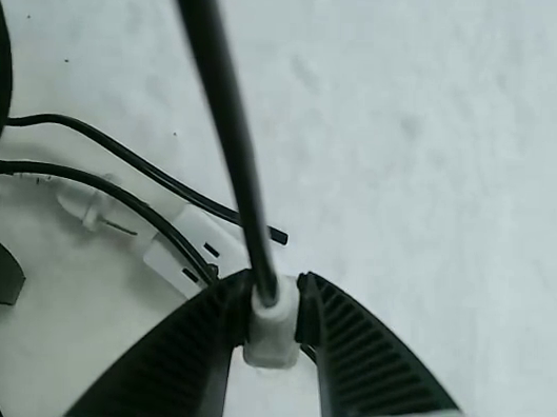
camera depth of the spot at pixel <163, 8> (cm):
20.7
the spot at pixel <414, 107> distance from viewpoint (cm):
19.9
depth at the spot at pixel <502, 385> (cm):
18.7
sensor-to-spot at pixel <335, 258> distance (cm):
19.4
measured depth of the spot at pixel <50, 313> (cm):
19.6
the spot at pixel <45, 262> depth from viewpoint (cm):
19.8
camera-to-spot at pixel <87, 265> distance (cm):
19.8
